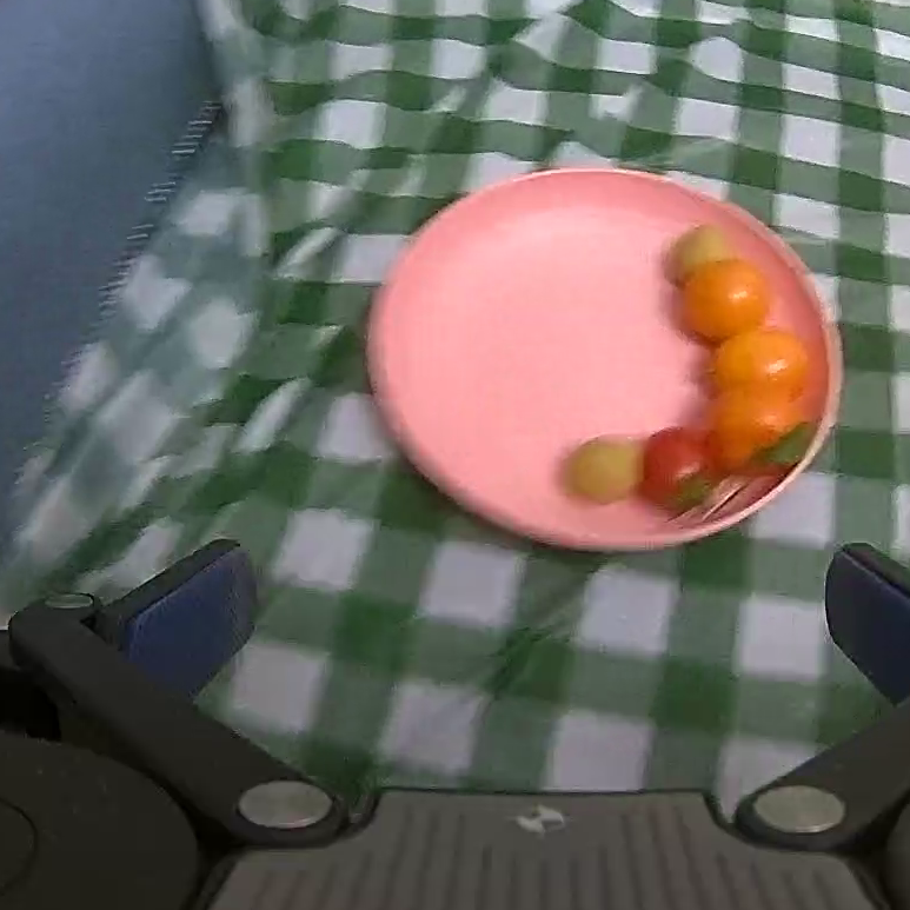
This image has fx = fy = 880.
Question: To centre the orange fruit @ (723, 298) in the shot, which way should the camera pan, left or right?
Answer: Right

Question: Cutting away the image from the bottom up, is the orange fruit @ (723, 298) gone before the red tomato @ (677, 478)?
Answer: No

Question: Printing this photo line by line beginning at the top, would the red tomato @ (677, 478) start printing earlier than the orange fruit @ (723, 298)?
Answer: No

